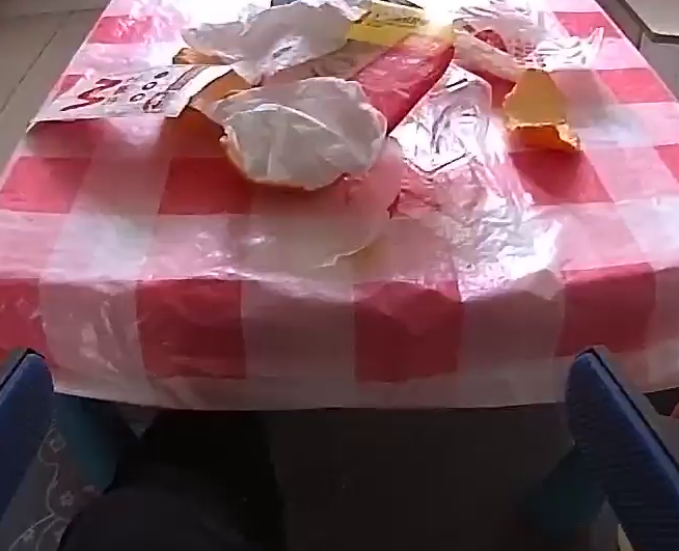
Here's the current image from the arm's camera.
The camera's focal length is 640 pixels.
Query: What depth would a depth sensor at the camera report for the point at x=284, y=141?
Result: Estimated at 33.7 centimeters.
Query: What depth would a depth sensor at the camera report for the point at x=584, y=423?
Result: Estimated at 10.8 centimeters.
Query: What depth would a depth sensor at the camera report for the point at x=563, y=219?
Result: Estimated at 35.4 centimeters.
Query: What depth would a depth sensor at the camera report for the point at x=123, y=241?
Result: Estimated at 33.7 centimeters.
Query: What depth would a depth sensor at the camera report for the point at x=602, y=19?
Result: Estimated at 54.8 centimeters.
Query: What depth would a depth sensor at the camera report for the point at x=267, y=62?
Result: Estimated at 37.5 centimeters.
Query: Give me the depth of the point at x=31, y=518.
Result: I'd estimate 63.3 centimeters.
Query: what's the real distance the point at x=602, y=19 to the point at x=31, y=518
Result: Around 80.6 centimeters.
